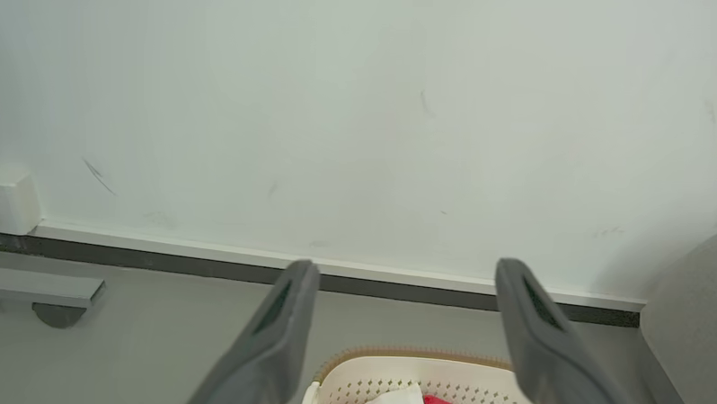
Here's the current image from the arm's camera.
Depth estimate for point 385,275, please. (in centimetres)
That's 77.3 centimetres.
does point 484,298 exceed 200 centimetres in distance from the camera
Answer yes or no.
No.
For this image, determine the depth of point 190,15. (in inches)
Point 190,15 sits about 23.2 inches away.
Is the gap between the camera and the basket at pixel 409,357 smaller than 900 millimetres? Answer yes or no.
Yes.
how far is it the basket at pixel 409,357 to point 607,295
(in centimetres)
Roughly 50.8 centimetres.
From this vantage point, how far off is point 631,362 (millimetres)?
741 millimetres.
